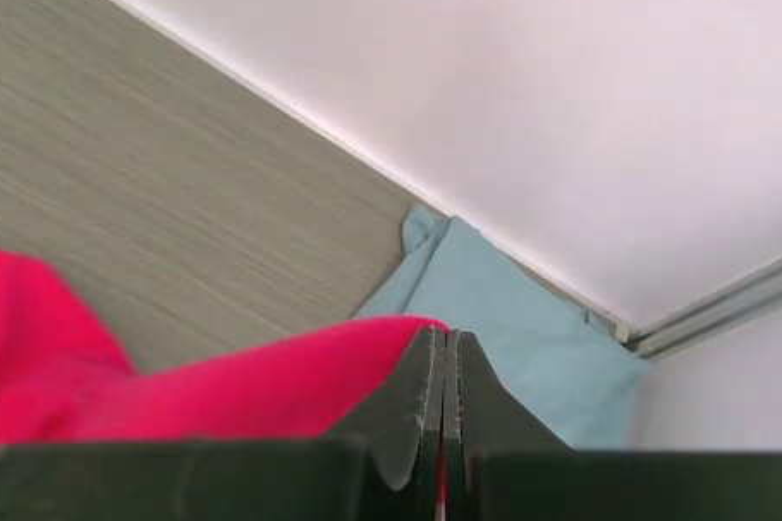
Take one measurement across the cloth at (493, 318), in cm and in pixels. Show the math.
True span ≈ 26.6 cm
Edges: (401, 263), (634, 403)
Apparent span = √((634 − 401)² + (403 − 263)²) = 272 px
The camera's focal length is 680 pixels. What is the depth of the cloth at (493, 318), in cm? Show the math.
Depth = focal length × true span / apparent span = 680 × 26.6 / 272 = 66.5 cm
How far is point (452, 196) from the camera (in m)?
0.696
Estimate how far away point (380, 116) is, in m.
0.639
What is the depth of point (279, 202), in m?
0.608
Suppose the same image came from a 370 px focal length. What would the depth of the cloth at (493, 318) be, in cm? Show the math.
Depth = focal length × true span / apparent span = 370 × 26.6 / 272 = 36.2 cm
